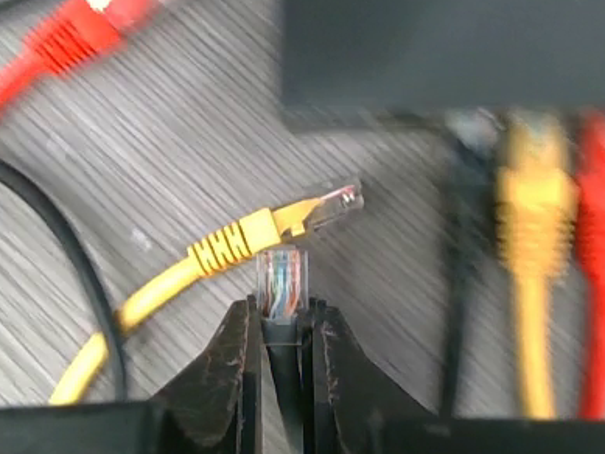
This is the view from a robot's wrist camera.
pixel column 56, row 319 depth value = 16.1 cm
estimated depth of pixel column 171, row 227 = 15.8 cm
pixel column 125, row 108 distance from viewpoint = 16.2 cm
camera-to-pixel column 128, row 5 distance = 15.2 cm
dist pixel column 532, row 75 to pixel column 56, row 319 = 13.0 cm
